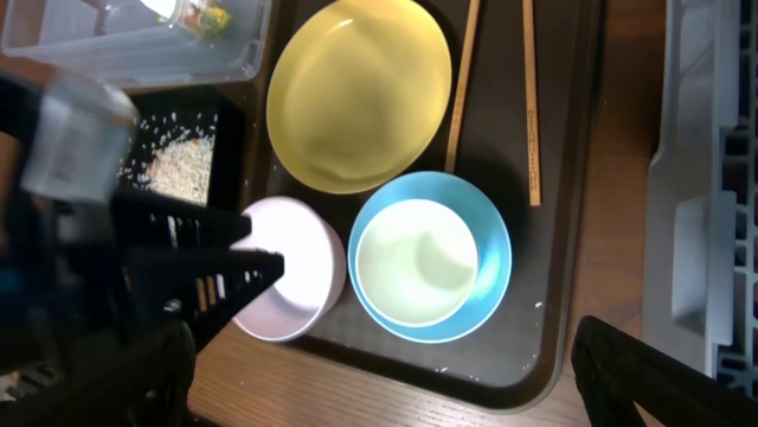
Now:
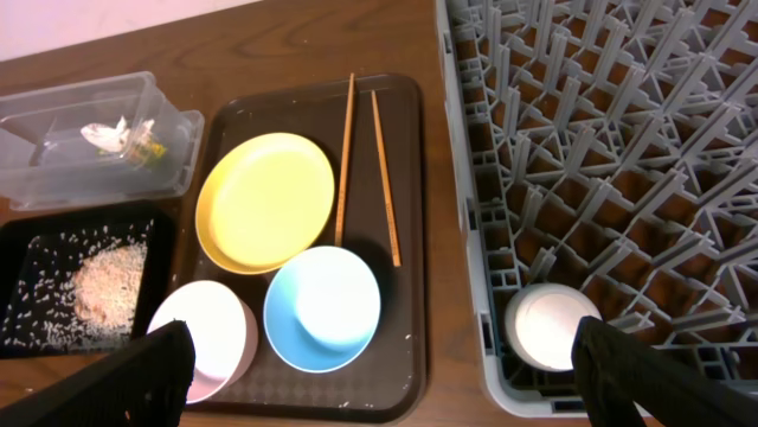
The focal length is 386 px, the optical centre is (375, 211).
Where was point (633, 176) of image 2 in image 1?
out of view
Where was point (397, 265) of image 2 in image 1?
[535, 204]
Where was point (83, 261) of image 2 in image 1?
[155, 152]
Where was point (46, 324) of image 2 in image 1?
hidden
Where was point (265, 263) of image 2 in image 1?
[352, 178]
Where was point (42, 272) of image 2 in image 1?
[121, 159]
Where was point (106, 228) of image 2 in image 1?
[174, 115]
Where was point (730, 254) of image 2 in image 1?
out of view
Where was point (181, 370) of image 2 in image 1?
on the gripper
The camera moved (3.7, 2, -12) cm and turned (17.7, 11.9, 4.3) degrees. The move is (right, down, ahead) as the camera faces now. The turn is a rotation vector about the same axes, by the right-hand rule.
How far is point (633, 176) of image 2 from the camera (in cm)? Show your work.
Same point in image 1: out of view, so can't triangulate
Depth ≈ 37.9 cm
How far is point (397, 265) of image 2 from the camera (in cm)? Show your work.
Same point in image 1: (535, 204)
Lens distortion: small
Without the rotation = (535, 204) rotated by (-17.7, -11.9, -4.3) degrees = (455, 314)
Parallax in x = 455 - 397 = 58 px
Pixels from centre = 455 - 375 = 80 px
Depth = (focal length * move right - pixels from centre * move ahead) / parallax = (386 * 3.7 - 80 * (-12)) / 58 = (1428.2 - (-960)) / 58 = 2388.2 / 58 = 41.2 cm
